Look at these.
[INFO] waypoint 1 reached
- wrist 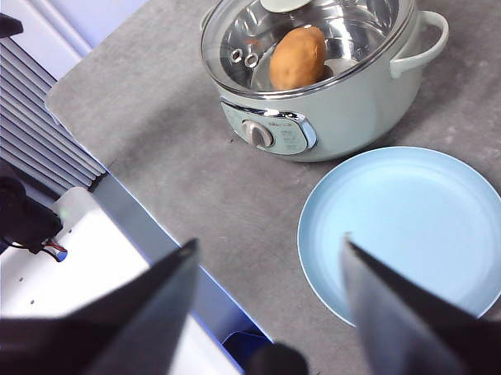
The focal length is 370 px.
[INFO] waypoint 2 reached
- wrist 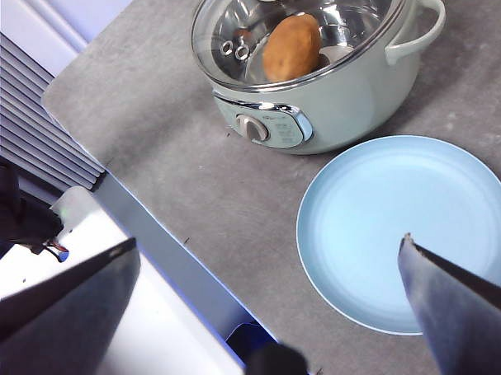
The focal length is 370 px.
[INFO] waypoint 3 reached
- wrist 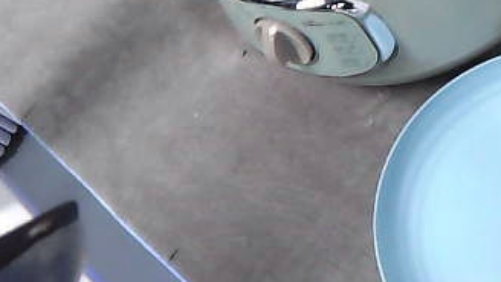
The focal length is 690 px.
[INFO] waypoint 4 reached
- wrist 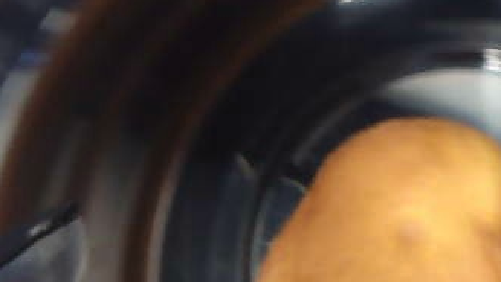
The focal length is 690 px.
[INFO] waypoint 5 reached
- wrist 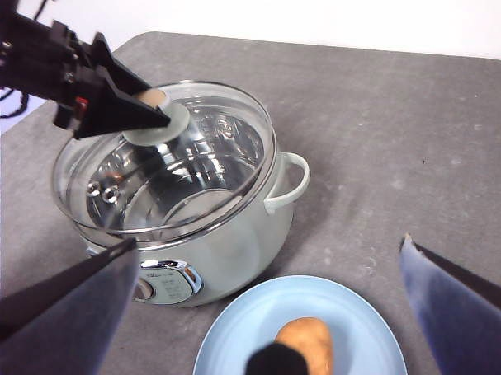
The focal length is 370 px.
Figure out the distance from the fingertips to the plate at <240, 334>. roughly 30.2 centimeters
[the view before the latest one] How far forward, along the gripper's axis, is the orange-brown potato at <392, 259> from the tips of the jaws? roughly 0.8 centimeters
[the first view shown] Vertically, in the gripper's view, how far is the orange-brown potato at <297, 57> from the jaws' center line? up by 4.5 centimeters
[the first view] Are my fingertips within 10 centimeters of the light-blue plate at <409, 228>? no
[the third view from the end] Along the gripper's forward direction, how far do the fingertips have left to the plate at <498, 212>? roughly 22.2 centimeters
